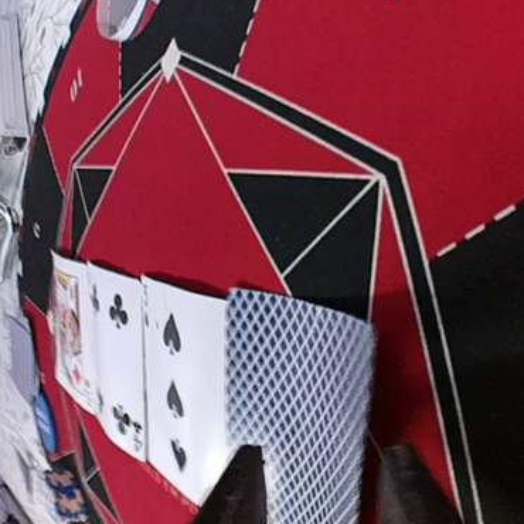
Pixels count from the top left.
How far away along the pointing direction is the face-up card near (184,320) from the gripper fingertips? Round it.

Approx. 7 cm

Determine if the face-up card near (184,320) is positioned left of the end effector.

Yes

